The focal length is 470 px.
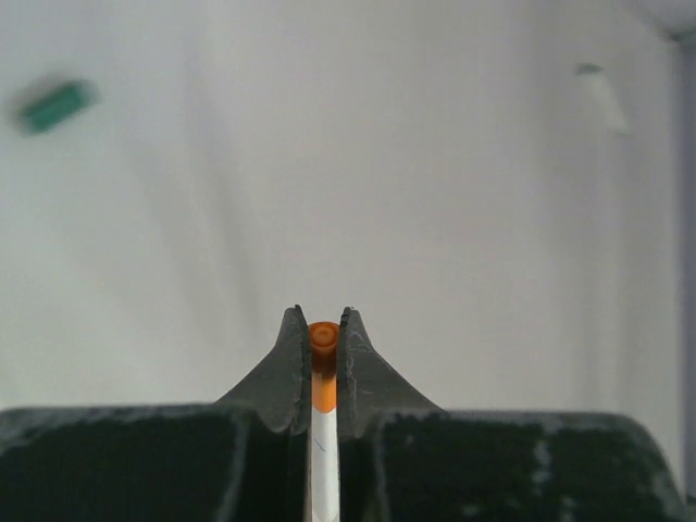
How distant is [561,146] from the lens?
0.463 metres

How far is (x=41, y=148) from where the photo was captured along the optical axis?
0.196 meters

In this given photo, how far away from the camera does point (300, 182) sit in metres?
0.277

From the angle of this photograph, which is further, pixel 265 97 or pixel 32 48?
pixel 265 97

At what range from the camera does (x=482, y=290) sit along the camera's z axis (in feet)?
1.257

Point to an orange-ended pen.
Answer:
[323, 430]

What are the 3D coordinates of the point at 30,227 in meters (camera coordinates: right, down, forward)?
(-0.135, -0.014, 0.193)

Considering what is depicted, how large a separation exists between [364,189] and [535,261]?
0.209m

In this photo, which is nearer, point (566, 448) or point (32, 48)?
point (566, 448)

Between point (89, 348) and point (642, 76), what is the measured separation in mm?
663

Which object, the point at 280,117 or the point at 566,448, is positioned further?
the point at 280,117

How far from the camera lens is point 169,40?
0.753 feet

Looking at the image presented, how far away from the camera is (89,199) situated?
207mm

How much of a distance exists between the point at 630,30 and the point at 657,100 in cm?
10.3

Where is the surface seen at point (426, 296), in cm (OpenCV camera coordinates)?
(5.7, 2.6, 34.3)

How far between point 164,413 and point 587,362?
1.768 feet

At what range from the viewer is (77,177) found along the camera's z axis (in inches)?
8.03

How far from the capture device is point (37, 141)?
19.5 centimetres
